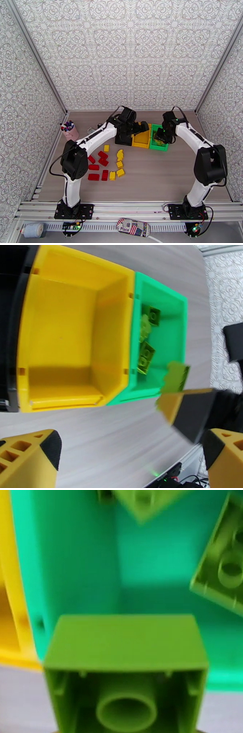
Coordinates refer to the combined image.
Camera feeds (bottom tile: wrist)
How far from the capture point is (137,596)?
0.581 feet

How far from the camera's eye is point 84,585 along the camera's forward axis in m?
0.13

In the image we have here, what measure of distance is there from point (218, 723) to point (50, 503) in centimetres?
17.4

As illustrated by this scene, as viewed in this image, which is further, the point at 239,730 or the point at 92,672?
the point at 239,730

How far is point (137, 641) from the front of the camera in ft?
0.18

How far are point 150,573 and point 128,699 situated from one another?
11.9 cm

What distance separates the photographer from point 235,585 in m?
0.14

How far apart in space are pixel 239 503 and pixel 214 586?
41mm

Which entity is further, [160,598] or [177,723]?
[160,598]

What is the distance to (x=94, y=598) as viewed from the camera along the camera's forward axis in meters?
0.14

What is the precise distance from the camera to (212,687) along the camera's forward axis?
135 millimetres

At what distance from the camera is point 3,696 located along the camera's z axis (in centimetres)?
27.2

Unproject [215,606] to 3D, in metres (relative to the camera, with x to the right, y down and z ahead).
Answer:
(0.052, -0.003, 0.164)

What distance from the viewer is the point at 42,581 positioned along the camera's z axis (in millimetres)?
106

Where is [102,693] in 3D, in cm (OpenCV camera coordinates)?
(-0.4, 1.5, 5.5)

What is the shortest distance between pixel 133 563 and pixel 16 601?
7.7 cm

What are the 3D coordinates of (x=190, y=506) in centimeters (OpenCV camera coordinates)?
(3.6, -5.4, 15.0)

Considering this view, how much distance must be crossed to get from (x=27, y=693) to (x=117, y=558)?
155mm

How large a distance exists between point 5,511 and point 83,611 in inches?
2.18

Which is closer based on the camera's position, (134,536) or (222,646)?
(222,646)

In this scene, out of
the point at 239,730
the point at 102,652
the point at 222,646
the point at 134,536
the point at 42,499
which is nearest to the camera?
the point at 102,652

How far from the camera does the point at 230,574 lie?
136 mm

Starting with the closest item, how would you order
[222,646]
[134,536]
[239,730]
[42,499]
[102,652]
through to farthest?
1. [102,652]
2. [42,499]
3. [222,646]
4. [134,536]
5. [239,730]
